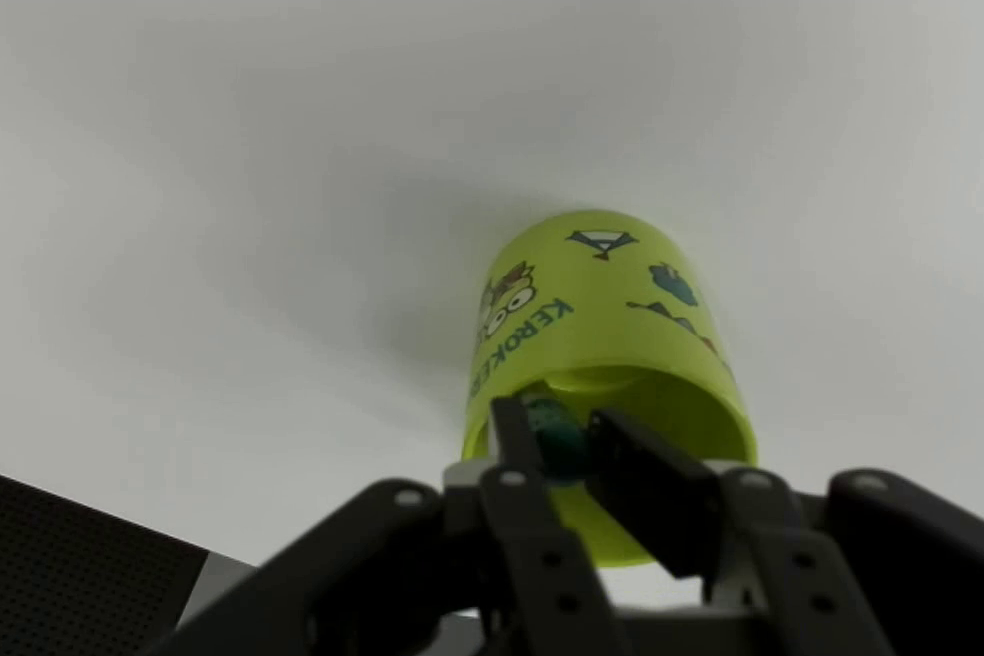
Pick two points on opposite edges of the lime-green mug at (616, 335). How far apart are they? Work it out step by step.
Physical span ≈ 7.2 cm
Endpoints: (476, 333), (717, 337)
Span in the image = √((717 − 476)² + (337 − 333)²) = 241 px
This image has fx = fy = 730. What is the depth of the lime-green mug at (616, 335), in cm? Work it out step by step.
Depth = focal length × physical span / span in the image = 730 × 7.2 / 241 = 21.8 cm
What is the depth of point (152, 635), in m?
0.665
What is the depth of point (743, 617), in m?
0.092
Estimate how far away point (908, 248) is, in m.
0.262
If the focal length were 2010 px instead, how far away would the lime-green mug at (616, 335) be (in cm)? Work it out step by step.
Depth = focal length × physical span / span in the image = 2010 × 7.2 / 241 = 60.0 cm
